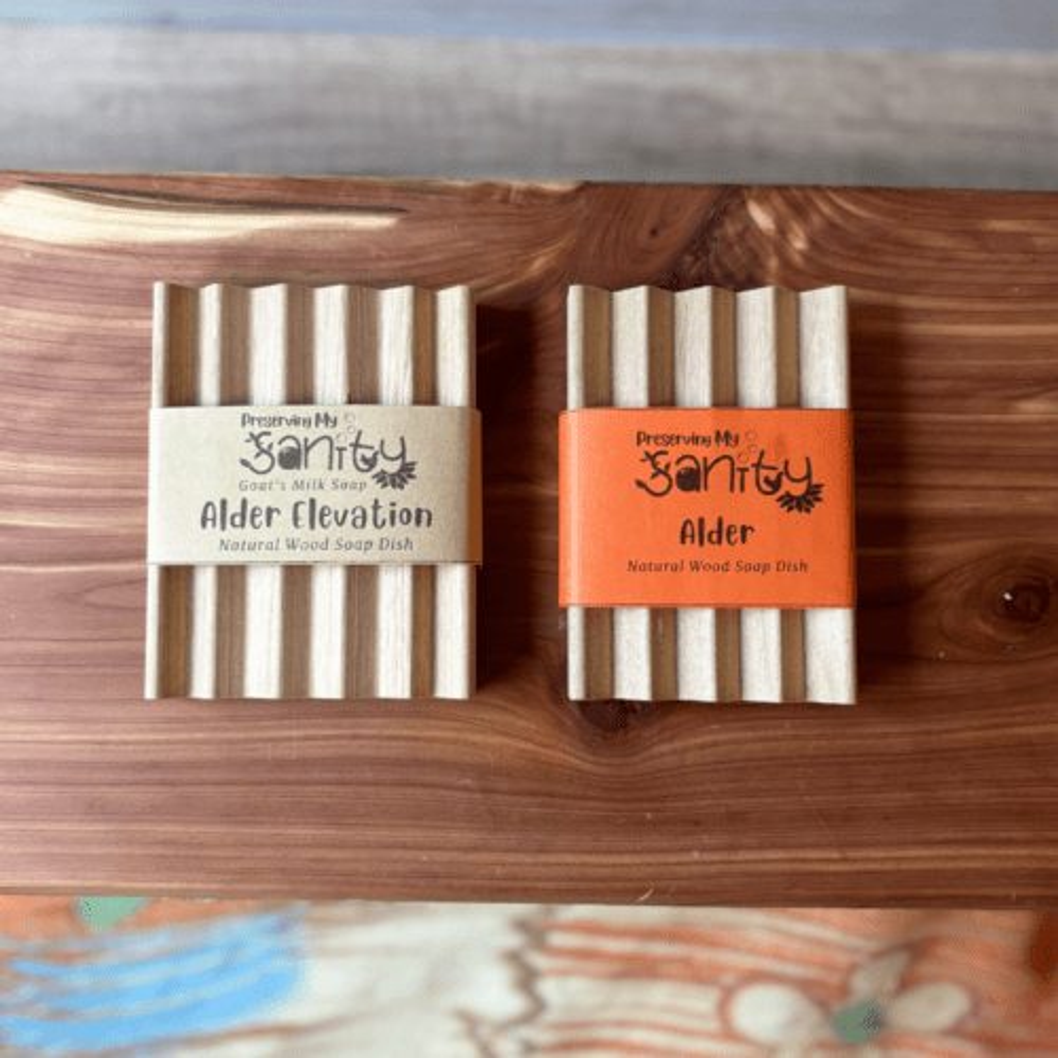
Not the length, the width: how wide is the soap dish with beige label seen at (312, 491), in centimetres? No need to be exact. ~8 cm
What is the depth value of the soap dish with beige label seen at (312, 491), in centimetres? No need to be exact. ~31 cm
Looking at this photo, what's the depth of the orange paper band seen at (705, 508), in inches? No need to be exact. ~12 in
